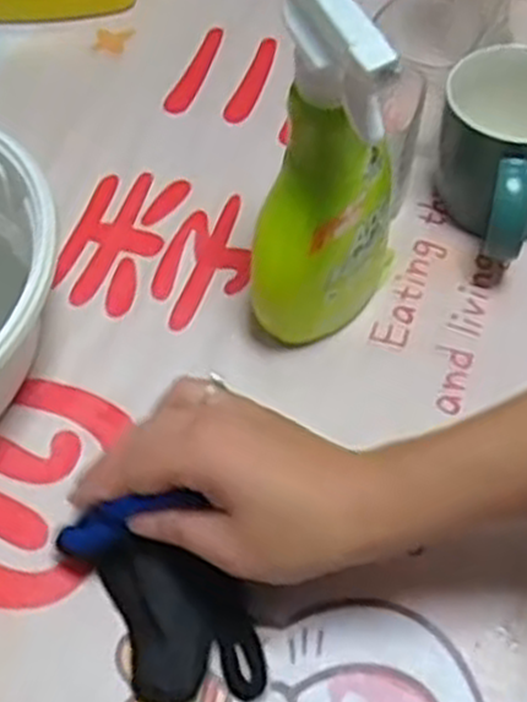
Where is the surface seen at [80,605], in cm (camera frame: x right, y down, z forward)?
(-8.7, 11.8, 44.9)

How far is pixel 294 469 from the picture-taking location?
0.383 metres

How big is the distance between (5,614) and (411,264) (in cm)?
29.2

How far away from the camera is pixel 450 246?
21.91 inches

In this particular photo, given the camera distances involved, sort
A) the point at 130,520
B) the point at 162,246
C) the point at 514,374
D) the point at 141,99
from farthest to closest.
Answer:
the point at 141,99 → the point at 162,246 → the point at 514,374 → the point at 130,520

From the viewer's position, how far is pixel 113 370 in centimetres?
52.1

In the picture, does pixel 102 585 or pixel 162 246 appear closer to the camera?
pixel 102 585

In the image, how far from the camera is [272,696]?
0.425 meters

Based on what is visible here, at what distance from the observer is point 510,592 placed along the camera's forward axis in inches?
17.29

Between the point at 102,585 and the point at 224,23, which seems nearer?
the point at 102,585

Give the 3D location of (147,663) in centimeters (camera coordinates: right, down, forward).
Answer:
(-5.3, 13.9, 43.4)

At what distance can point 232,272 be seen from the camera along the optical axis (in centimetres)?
55.0

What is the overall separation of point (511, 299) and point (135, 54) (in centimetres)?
34.6

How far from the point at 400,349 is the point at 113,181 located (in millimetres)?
229

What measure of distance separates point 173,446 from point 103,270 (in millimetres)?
196

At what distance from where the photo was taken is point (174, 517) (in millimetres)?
408

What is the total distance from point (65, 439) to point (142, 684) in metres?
0.132

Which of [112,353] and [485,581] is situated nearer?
[485,581]

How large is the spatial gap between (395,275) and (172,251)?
0.138 m

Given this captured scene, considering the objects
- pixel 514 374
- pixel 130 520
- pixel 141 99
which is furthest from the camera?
pixel 141 99

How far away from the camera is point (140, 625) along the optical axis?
443 millimetres

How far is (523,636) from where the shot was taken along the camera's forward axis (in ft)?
1.414

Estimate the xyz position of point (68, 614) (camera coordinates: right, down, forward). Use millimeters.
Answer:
(-92, 122, 448)
